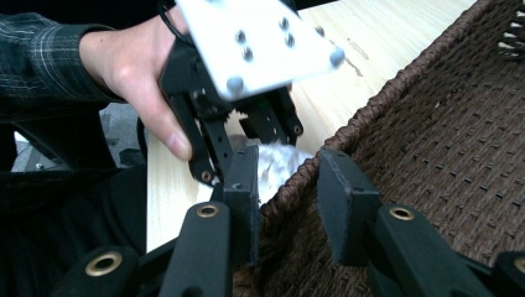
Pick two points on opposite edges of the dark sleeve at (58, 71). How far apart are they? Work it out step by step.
Physical span: about 6.4 cm
Opposite edges: (58, 24), (58, 98)
Span in pixels = 98 - 24 = 74 px
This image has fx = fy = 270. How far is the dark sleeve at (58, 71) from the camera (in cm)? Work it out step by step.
Distance = focal length * physical span / span in pixels = 270 * 6.4 / 74 = 23.4 cm
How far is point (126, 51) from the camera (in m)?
0.17
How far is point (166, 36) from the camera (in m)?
0.16
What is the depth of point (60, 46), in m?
0.21
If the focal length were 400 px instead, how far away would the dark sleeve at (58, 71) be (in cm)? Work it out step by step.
Distance = focal length * physical span / span in pixels = 400 * 6.4 / 74 = 34.6 cm
